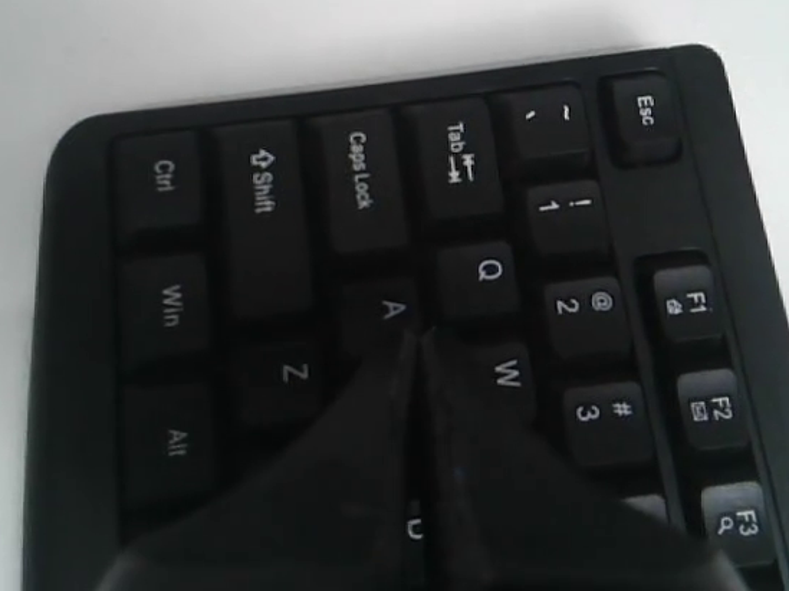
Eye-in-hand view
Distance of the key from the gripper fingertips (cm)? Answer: 2.0
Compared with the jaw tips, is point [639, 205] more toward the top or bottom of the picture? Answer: top
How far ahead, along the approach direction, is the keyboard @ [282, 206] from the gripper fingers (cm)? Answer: 2.6
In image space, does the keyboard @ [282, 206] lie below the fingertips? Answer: no
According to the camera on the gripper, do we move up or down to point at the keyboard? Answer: up
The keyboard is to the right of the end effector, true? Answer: no
